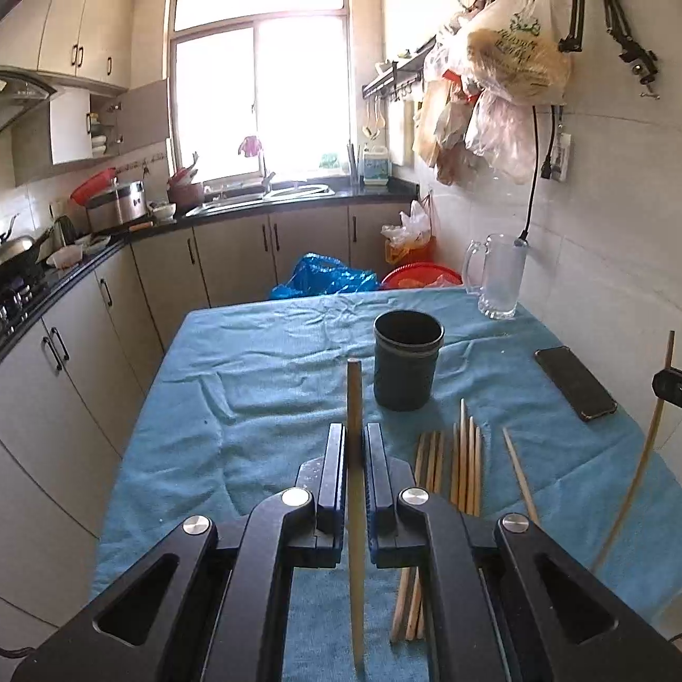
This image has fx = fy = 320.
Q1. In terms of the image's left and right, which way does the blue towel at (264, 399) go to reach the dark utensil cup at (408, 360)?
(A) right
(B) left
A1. (A)

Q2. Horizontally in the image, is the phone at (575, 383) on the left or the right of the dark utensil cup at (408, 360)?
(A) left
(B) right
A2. (B)

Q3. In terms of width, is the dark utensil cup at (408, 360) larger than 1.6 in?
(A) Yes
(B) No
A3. (A)

